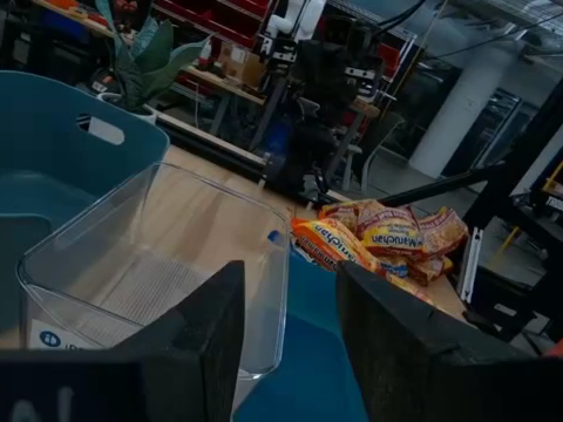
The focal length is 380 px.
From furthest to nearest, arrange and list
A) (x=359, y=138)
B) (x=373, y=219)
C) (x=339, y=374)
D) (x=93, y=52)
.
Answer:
(x=359, y=138)
(x=93, y=52)
(x=373, y=219)
(x=339, y=374)

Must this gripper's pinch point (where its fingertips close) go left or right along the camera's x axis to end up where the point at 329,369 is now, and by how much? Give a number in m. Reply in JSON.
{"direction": "right", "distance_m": 0.044}

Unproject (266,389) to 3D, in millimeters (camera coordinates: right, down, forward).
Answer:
(-13, 155, 326)

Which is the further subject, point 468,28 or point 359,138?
point 468,28

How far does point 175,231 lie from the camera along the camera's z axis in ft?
1.412

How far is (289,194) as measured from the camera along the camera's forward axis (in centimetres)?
78.8

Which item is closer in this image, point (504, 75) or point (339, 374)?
point (339, 374)

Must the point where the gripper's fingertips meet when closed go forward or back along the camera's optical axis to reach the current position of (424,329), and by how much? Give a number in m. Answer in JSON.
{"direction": "back", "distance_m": 0.043}

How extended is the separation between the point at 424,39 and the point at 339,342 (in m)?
4.670

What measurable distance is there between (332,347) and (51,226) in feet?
1.018

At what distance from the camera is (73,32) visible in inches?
110.30

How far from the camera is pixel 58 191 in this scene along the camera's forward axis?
438 millimetres

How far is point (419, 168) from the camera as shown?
4.753 meters

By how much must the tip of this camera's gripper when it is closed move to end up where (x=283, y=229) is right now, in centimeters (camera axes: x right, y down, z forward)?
(-0.3, -0.3, 25.5)

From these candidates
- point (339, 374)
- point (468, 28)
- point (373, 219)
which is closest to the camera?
point (339, 374)

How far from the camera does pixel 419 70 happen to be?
4461 mm

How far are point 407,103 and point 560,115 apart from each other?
4.186 m

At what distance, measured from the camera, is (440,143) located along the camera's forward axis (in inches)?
180.98

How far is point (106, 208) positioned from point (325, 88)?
1.285ft

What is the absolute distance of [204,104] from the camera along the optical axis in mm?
3526

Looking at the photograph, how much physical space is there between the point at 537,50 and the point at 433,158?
152.6 centimetres

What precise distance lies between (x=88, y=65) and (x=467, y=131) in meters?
4.026

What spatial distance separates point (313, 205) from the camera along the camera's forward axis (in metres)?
0.796

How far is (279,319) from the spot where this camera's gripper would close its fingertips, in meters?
0.137

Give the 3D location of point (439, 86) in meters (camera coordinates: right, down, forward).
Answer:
(1.822, -1.447, 4.502)

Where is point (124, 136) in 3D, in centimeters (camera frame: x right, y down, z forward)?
(-18.0, -8.5, 42.6)
